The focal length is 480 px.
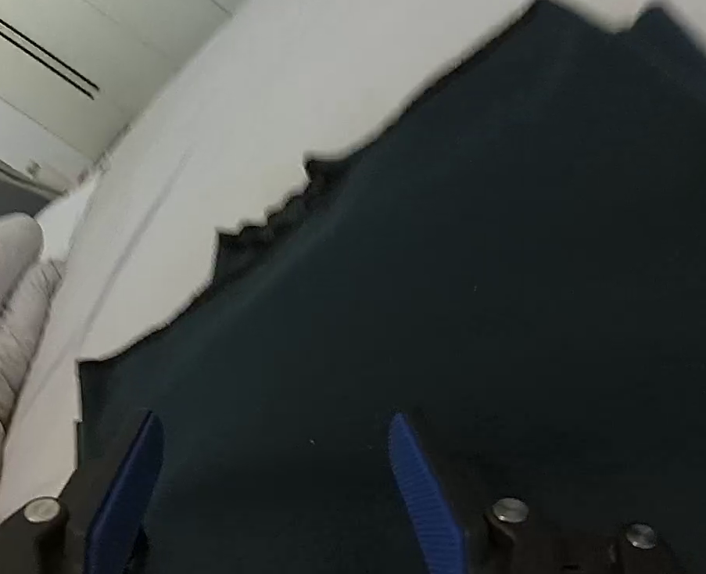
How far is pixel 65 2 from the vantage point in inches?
62.78

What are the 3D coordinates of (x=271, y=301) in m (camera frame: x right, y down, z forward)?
(-0.041, 0.007, 0.240)

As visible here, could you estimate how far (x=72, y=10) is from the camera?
163.5 centimetres

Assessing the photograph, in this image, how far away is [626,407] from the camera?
0.376ft

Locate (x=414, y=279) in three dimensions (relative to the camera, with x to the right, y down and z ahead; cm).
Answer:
(2.4, -0.3, 18.7)

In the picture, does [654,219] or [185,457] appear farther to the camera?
[185,457]

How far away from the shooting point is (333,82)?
394 mm

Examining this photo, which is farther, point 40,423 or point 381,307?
point 40,423

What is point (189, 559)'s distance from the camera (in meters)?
0.19

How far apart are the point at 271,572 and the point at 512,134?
0.657 ft

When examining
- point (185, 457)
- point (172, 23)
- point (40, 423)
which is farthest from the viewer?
point (172, 23)

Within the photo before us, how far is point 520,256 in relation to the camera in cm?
16.1

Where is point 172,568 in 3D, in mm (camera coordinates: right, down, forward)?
(-82, 138, 193)

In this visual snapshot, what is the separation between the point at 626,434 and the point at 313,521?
0.372ft

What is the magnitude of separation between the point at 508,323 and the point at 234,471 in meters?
0.13

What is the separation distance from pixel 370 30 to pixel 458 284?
1.090 feet

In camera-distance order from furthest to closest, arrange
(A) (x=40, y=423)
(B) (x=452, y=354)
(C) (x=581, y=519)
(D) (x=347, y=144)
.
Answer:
(A) (x=40, y=423) > (D) (x=347, y=144) > (B) (x=452, y=354) > (C) (x=581, y=519)

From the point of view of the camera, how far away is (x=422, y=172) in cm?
21.2

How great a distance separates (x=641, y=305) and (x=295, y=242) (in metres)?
0.20

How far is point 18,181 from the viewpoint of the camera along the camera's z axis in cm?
166.7

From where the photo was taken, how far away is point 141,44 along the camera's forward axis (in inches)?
73.53

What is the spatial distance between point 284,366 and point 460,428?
93 millimetres
